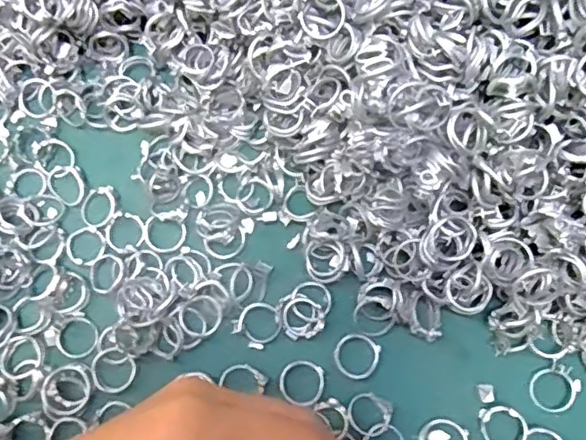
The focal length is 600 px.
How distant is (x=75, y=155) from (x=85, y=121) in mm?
20

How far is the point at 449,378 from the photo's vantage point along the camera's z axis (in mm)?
296

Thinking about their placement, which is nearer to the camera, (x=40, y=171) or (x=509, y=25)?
(x=509, y=25)

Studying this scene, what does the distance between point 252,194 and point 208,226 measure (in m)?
0.031

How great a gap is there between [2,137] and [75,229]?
70mm

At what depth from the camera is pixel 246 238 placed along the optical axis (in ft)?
1.036

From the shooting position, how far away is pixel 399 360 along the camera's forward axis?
0.297 meters

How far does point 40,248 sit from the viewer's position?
1.026 ft

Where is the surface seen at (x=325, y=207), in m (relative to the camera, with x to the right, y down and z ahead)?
(0.016, -0.006, 0.308)

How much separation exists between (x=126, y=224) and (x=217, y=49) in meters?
0.104

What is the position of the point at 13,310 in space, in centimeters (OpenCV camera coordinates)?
(-14.2, 4.6, 30.5)

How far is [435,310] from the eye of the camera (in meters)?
0.301

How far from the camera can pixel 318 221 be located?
1.011 feet

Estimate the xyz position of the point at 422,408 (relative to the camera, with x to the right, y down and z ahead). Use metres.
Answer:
(0.062, 0.091, 0.290)

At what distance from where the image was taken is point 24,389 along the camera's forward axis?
0.292m

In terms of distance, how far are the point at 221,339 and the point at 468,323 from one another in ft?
0.408

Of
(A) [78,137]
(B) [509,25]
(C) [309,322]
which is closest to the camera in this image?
(B) [509,25]

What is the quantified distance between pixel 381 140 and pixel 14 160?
20.0 cm

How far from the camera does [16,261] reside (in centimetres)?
31.0

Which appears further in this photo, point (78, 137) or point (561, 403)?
point (78, 137)

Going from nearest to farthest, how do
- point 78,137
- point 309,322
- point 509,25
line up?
point 509,25, point 309,322, point 78,137

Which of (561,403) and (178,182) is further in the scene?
(178,182)

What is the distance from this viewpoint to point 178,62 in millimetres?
326
